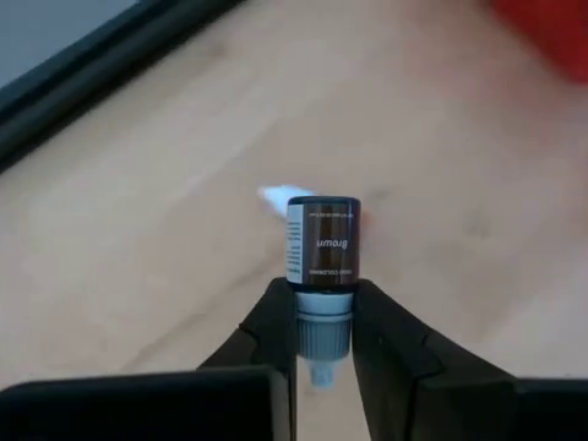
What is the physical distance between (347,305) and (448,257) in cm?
11.9

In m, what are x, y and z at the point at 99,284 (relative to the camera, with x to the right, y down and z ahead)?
(-0.094, 0.031, 0.189)

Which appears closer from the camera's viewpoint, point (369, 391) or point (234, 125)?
point (369, 391)

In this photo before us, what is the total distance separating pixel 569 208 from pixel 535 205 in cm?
1.7

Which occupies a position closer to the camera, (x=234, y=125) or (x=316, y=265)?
(x=316, y=265)

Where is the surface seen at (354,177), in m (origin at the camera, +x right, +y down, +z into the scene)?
(0.030, -0.021, 0.198)

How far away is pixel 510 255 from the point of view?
193mm

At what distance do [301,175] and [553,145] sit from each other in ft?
0.423

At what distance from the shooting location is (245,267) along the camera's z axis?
0.626 ft

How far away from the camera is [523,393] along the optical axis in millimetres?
37

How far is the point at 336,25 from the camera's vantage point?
209mm

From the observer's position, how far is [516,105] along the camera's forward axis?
0.205 m

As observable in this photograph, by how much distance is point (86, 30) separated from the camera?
203 mm

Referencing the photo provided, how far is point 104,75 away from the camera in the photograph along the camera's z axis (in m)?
0.189

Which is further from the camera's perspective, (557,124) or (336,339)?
(557,124)

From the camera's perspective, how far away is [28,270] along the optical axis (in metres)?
0.189

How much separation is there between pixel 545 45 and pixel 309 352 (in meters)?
0.206
